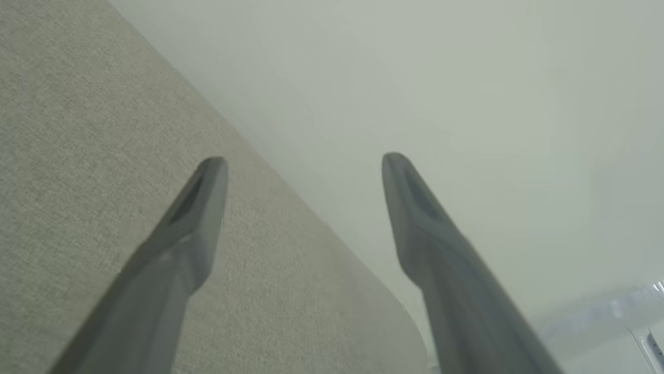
Distance of the point at (135, 65) from the lens? 32.5 centimetres.
I want to know how far the point at (622, 293) is from the camera. 110.7 centimetres.
I'm wondering how far the point at (510, 181) is from the point at (13, 292). 81.6 centimetres.
What is the true 3D distance from the point at (239, 373) to the point at (135, 65)? 26.0 centimetres.
For this image, determine the depth of the point at (410, 65). 61.6 centimetres.
